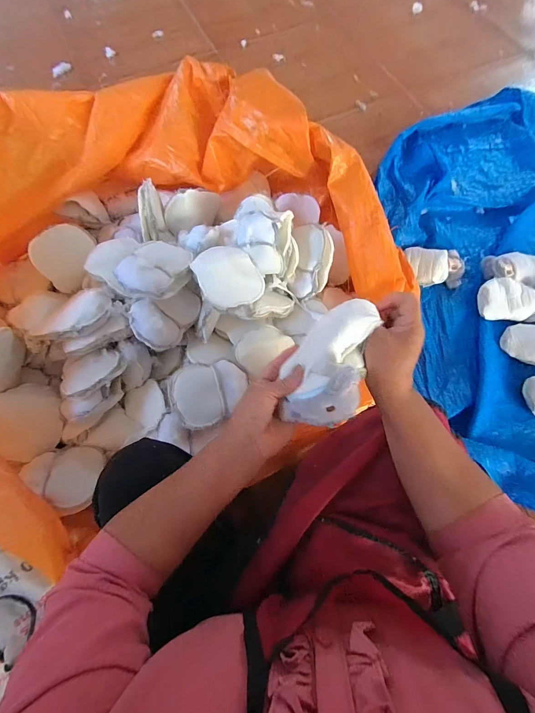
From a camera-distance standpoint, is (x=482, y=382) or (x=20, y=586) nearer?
(x=20, y=586)

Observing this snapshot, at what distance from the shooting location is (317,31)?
4.342 ft

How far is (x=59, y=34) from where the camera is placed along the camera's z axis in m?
1.338

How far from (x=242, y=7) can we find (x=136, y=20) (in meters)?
0.473

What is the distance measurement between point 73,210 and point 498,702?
3.645 ft

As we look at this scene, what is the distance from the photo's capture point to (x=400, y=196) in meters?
1.048

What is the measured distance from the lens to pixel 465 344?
33.90 inches

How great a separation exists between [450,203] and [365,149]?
426 mm

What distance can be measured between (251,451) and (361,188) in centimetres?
65.7

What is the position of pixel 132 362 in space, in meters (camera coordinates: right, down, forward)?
(-0.305, 0.015, 0.658)

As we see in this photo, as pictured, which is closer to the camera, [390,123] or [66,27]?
[390,123]

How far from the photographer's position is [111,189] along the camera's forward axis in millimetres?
927

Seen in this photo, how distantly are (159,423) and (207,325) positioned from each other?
0.246 metres

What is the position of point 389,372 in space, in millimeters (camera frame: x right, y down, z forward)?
(139, 19, 347)

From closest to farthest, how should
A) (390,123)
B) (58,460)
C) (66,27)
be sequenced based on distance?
(58,460) < (390,123) < (66,27)

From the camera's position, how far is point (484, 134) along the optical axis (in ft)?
3.703

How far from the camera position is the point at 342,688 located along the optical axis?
18.5cm

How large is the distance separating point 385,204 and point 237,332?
2.350ft

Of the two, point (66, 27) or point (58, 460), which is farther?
point (66, 27)

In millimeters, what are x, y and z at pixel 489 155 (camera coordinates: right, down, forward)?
(781, -709, 1107)

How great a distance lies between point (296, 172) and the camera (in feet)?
2.541

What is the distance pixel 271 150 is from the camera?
0.737m

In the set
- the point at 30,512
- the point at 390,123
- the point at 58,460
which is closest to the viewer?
the point at 30,512
